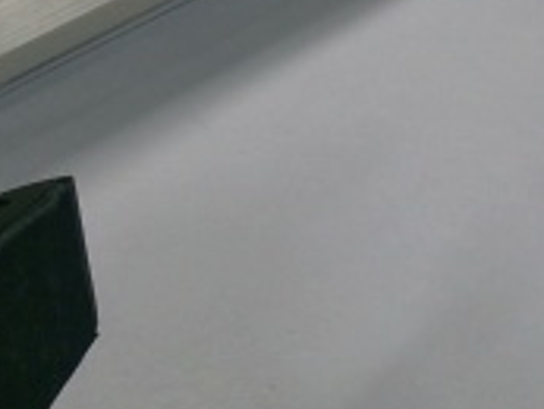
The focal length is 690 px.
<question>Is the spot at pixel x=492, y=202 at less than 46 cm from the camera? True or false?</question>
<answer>true</answer>
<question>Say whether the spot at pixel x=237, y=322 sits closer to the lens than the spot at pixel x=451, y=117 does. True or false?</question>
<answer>true</answer>
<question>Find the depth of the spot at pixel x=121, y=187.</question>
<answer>20.6 cm</answer>
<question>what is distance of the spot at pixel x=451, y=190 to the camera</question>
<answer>19.4 cm</answer>
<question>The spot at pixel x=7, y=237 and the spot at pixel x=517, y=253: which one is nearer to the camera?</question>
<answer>the spot at pixel x=7, y=237</answer>
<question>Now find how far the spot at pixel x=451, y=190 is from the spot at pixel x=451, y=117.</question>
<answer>2.9 cm</answer>
